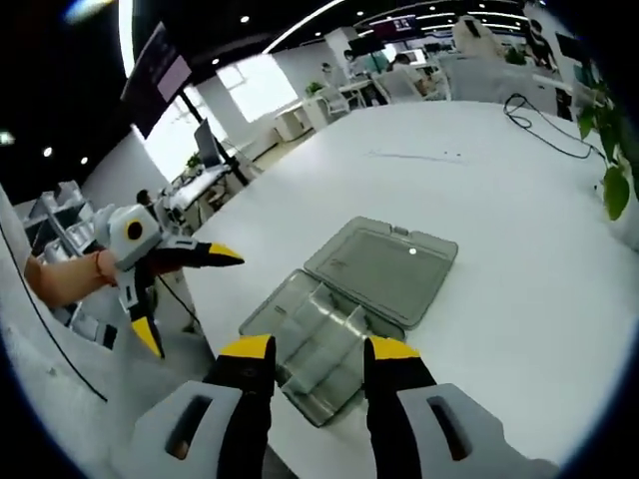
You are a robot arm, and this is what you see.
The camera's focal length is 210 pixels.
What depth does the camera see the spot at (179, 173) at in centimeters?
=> Around 359.8 centimeters.
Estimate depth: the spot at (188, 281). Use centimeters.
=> Around 47.2 centimeters.
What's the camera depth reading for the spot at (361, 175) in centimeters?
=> Around 45.8 centimeters.
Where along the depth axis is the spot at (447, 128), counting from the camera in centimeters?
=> Around 46.8 centimeters.
